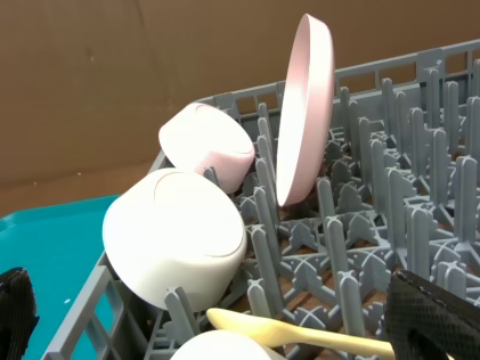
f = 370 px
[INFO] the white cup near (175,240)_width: 4 inches
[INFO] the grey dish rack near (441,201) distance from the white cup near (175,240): 10 inches
